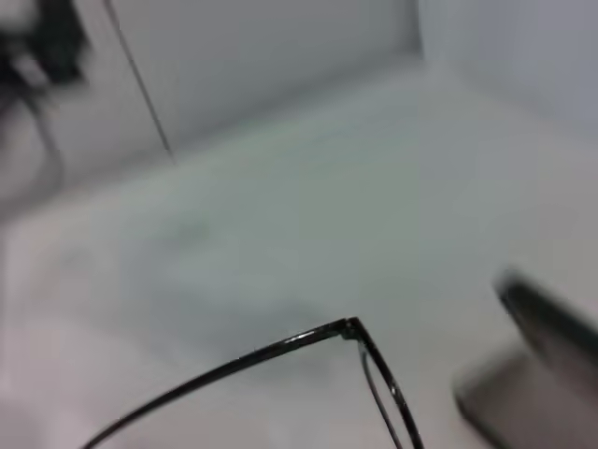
The spot at [310, 384] — depth? Use cm. Reply in plain English.
=> The distance between the lens and the spot at [310, 384] is 38.9 cm.
Of the spot at [375, 318] and the spot at [169, 120], which sits deeper in the scene? Reply in plain English.
=> Comparing the spot at [169, 120] and the spot at [375, 318], the more distant object is the spot at [169, 120].
Find out if the spot at [434, 315] is farther than 72 cm from the camera
(Y/N)
=> N
Guess how far the spot at [34, 279] is from the lens. Use cm. Reply in plain English.
=> From the lens, the spot at [34, 279] is about 56.9 cm away.
For this image, determine the depth of the spot at [521, 108]. Use cm. Reply in plain English.
=> Along the camera's viewing axis, the spot at [521, 108] is 60.4 cm out.
